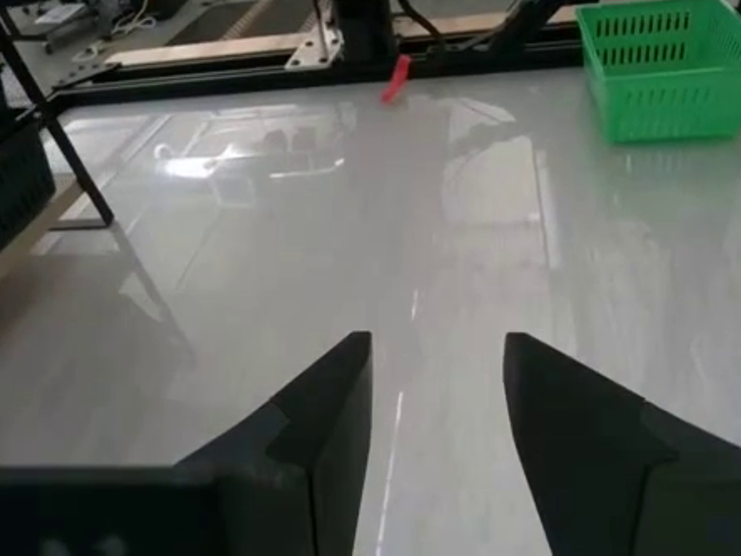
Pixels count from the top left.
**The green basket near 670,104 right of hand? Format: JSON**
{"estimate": true}

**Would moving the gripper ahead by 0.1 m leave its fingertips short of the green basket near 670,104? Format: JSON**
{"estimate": true}

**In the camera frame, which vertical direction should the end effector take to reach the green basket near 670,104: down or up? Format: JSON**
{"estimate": "up"}

